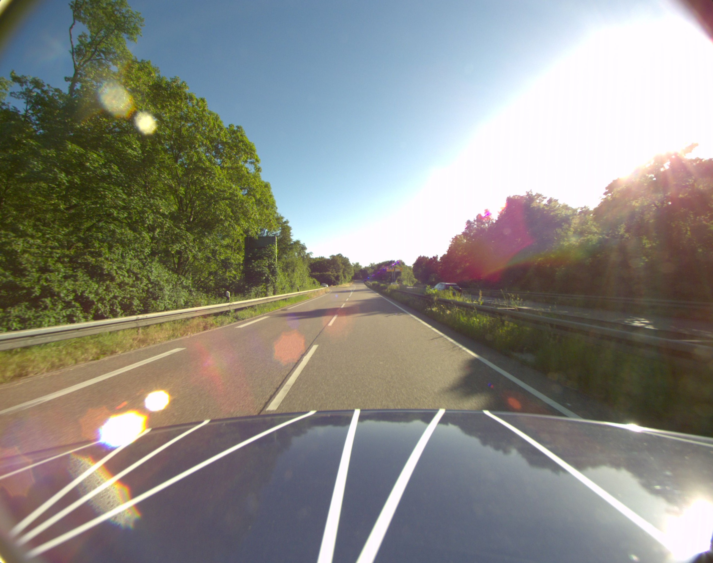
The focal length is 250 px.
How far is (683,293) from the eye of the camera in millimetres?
13231

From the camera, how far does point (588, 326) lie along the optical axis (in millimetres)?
4922

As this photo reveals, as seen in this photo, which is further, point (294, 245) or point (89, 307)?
point (294, 245)

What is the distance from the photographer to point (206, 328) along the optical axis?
28.3 feet

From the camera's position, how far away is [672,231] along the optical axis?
1303 cm

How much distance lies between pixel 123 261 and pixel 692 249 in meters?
27.0

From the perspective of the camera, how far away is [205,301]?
1113 centimetres

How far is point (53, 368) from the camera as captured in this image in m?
4.63

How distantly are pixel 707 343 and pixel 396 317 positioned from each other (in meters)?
9.01

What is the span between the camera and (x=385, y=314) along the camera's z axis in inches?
491

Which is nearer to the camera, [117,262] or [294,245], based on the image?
[117,262]

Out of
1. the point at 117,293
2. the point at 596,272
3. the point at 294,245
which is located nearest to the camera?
the point at 117,293

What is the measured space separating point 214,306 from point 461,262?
190 feet

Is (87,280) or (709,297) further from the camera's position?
(709,297)

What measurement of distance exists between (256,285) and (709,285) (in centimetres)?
2418

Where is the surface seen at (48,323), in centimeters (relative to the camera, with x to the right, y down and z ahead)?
(-792, 101, 641)

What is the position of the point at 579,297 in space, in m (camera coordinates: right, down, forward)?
(14.91, 0.90, 16.86)

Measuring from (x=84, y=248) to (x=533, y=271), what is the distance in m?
34.3

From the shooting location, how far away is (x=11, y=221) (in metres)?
8.95

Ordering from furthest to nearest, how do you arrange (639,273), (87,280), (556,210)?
(556,210), (639,273), (87,280)

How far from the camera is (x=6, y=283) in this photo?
6117 mm

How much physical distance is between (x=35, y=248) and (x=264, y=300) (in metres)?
8.17

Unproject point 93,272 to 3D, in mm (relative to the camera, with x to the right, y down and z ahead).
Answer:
(-8324, -375, 7872)
